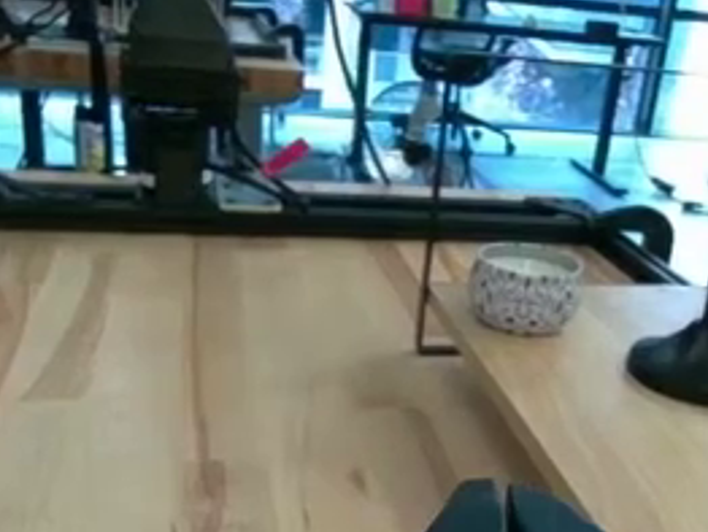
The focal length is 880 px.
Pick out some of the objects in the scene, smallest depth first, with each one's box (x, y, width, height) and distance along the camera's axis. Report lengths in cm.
- speckled ceramic bowl: [470, 243, 114, 92]; 46.1 cm
- black standing desk: [349, 8, 313, 189]; 398.7 cm

